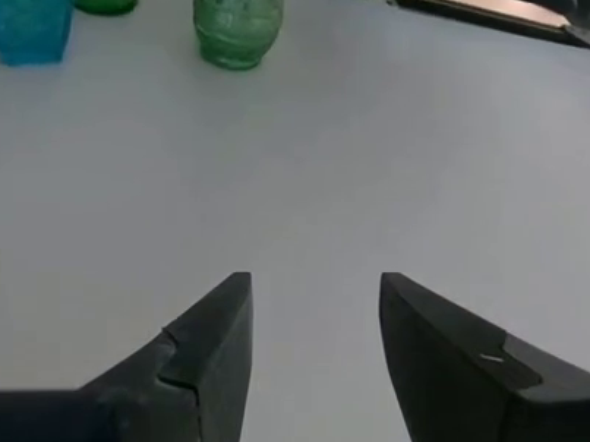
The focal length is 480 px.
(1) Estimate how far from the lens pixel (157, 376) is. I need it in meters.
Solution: ~0.060 meters
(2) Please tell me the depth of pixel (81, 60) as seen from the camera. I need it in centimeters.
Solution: ~36.2 centimeters
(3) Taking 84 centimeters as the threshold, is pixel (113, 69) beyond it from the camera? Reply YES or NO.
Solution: NO
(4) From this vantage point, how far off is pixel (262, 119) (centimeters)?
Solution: ~37.1 centimeters
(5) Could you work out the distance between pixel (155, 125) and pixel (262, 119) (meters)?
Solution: ~0.083 meters
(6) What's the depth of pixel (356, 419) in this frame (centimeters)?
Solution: ~23.9 centimeters
